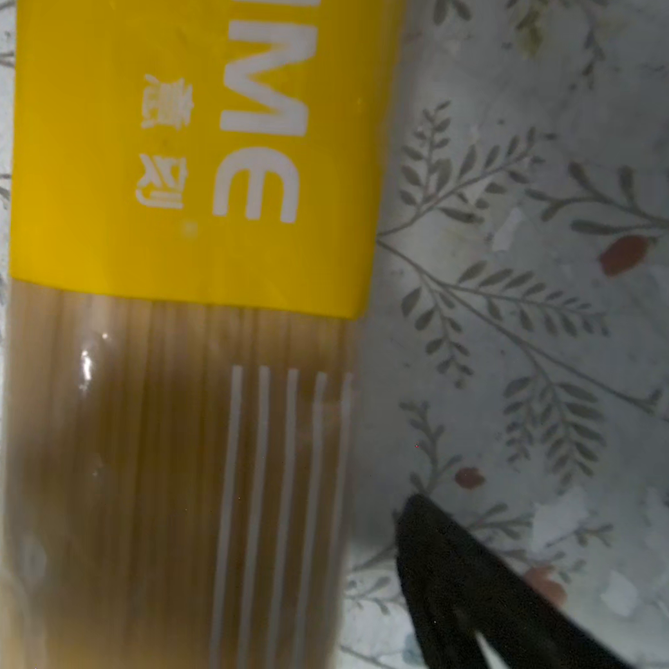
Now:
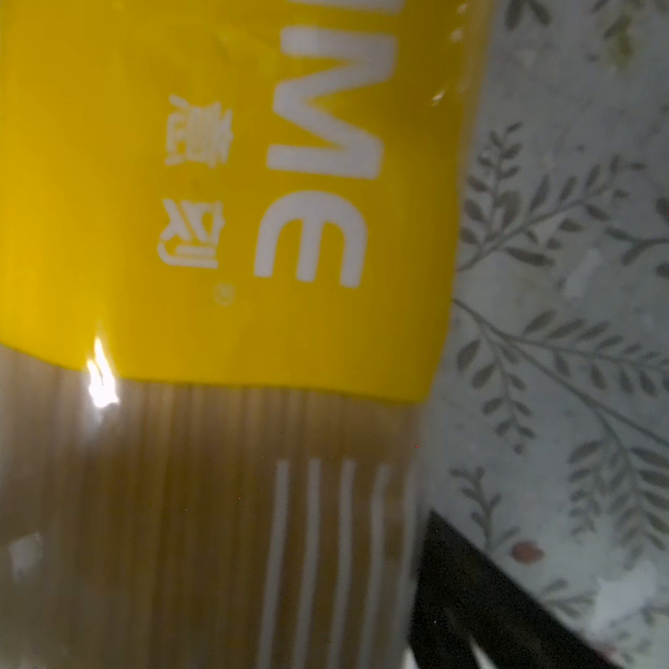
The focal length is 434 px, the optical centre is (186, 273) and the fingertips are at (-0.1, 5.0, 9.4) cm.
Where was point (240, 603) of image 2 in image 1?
[205, 484]
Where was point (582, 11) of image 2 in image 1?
[497, 8]
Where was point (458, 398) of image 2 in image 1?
[403, 339]
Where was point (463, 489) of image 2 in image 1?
[411, 421]
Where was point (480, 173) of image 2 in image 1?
[416, 144]
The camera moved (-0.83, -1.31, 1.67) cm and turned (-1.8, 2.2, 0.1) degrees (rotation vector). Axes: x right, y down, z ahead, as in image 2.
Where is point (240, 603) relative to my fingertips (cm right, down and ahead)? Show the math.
In image 1: (205, 484)
Lens distortion: small
Corrected for the turn = (205, 484) rotated by (1.8, -2.2, -0.1) degrees = (189, 467)
Parallax in y = 467 - 603 = -136 px
Pixels from centre = 467 - 273 = 194 px
Depth = (focal length * move down - pixels from centre * move ahead) / parallax = (434 * (-1.31) - 194 * 1.67) / (-136) = (-568.54 - 323.98) / (-136) = -892.52 / (-136) = 6.6 cm
Right of the camera ≈ 0.8 cm
Down from the camera ≈ 4.7 cm
Offset = (right, down, depth) - fingertips = (0.8, 4.7, 6.6) - (-0.1, 5.0, 9.4) = (0.9, -0.3, -2.8) cm
Between the fingers? maybe
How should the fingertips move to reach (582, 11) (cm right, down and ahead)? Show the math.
In image 1: (497, 8)
Lens distortion: small
Corrected for the turn = (497, 8) rotated by (1.8, -2.2, -0.1) degrees = (478, -4)
Parallax in x = 478 - 582 = -104 px
Pixels from centre = 478 - 186 = 292 px
Depth = (focal length * move right - pixels from centre * move ahead) / parallax = (434 * (-0.83) - 292 * 1.67) / (-104) = (-360.22 - 487.64) / (-104) = -847.86 / (-104) = 8.2 cm
Right of the camera ≈ 7.5 cm
Down from the camera ≈ -4.6 cm
Offset = (right, down, depth) - fingertips = (7.5, -4.6, 8.2) - (-0.1, 5.0, 9.4) = (7.6, -9.6, -1.2) cm
Between the fingers? no
